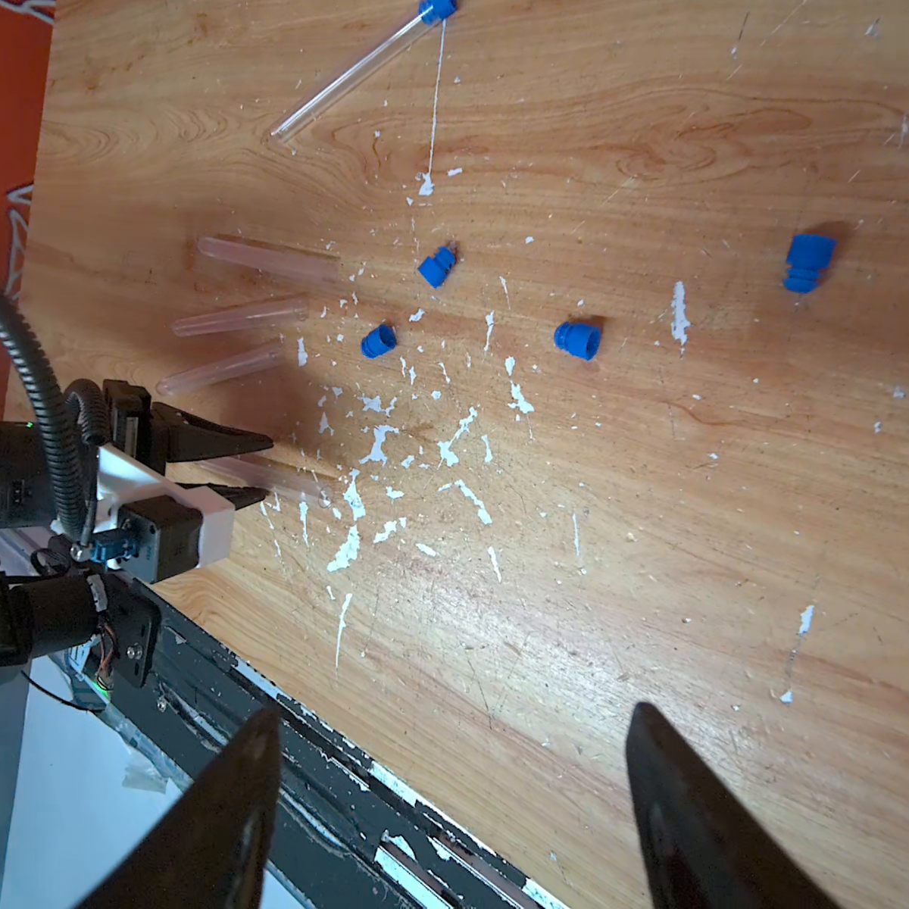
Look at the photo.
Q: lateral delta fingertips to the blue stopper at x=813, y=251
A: 14.7 cm to the right
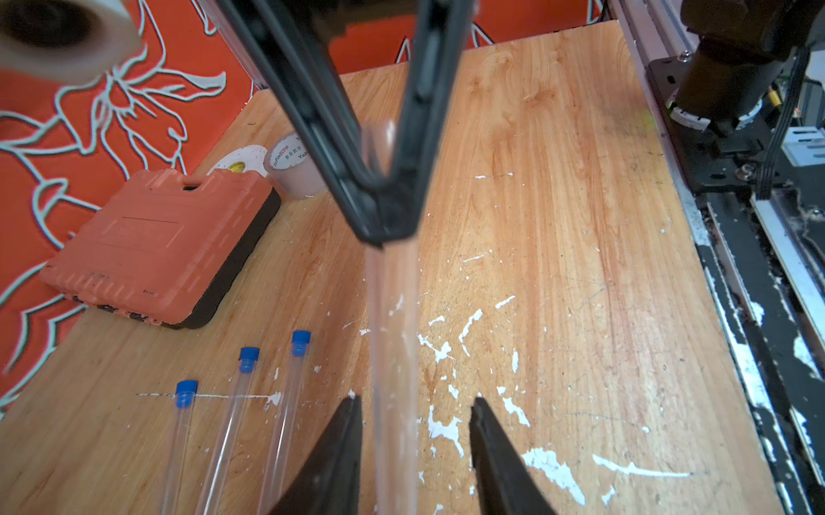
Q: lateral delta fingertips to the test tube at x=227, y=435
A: 16.8 cm to the left
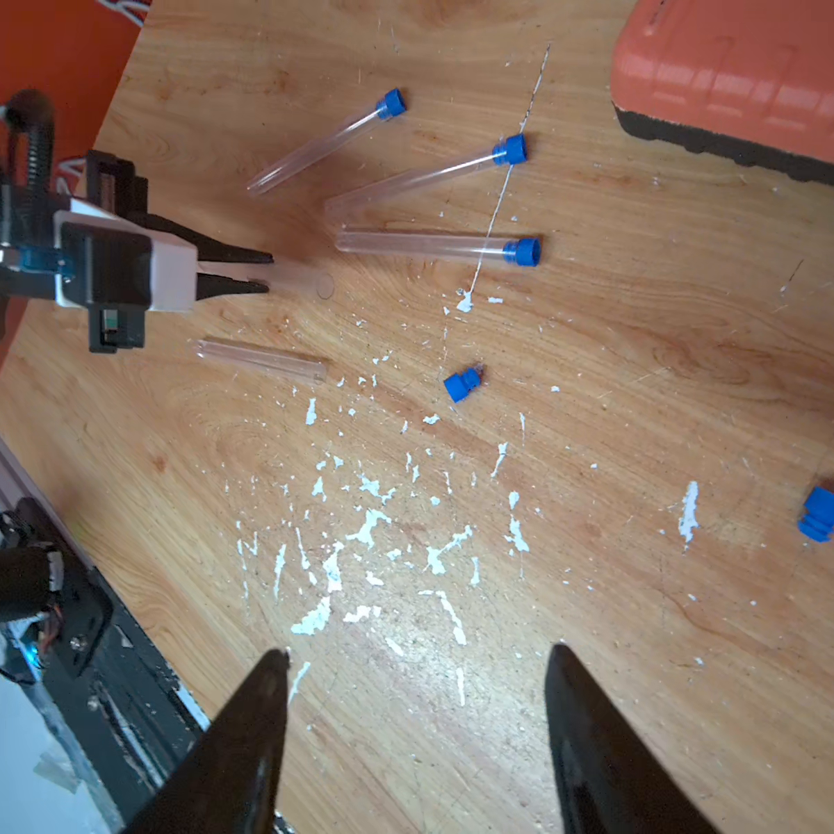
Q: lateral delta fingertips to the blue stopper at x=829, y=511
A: 17.9 cm to the right
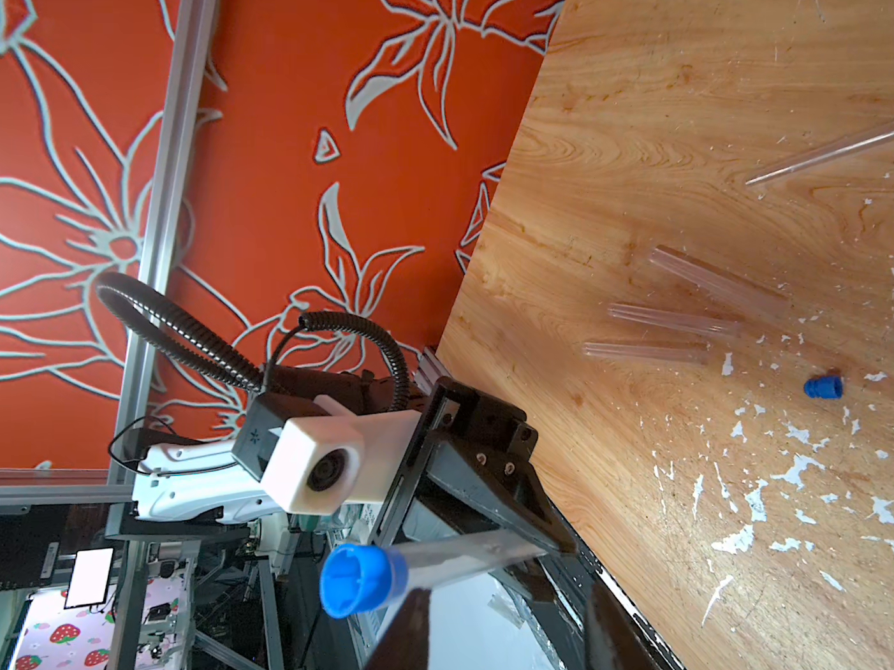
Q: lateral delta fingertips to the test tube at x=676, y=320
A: 16.4 cm to the right
